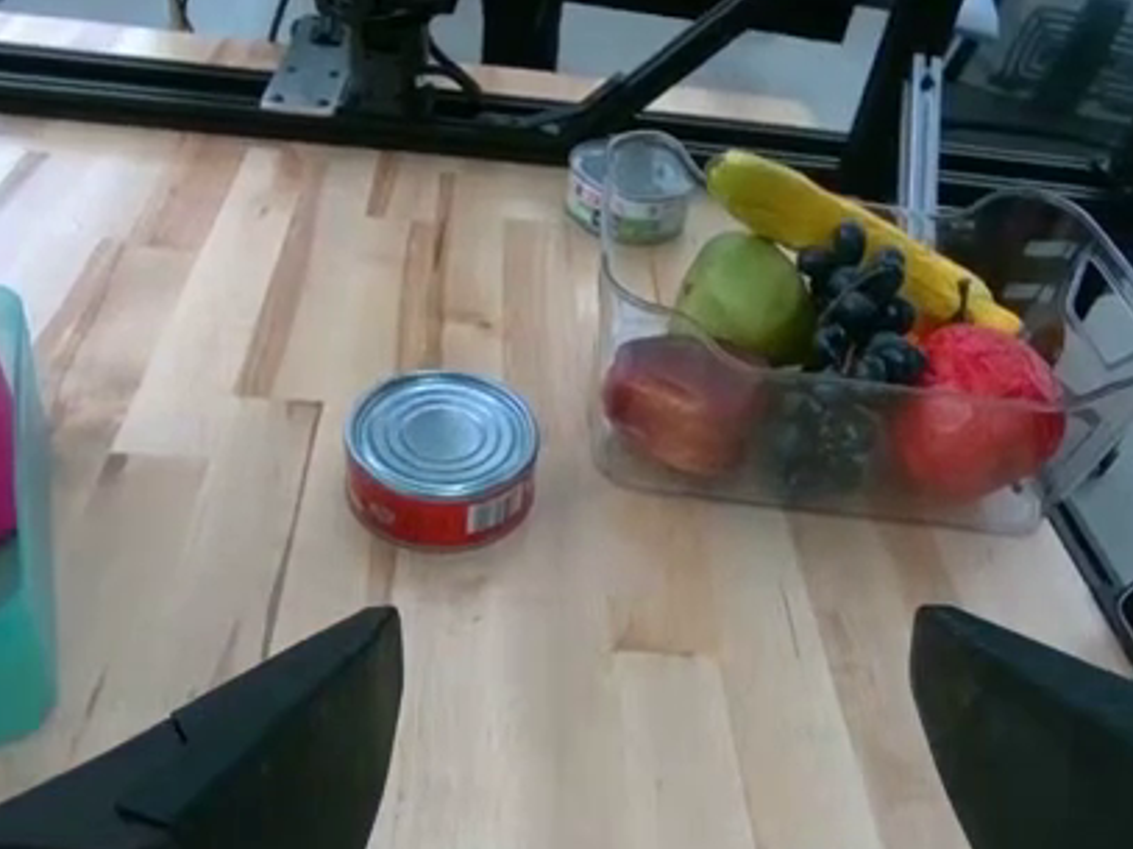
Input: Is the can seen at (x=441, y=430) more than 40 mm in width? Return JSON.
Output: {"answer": true}
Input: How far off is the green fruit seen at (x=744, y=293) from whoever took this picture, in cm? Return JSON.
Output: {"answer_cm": 44.6}
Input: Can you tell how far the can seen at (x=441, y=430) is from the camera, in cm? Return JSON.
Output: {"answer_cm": 39.5}
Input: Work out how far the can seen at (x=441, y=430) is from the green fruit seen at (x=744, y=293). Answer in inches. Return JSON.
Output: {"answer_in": 6.5}
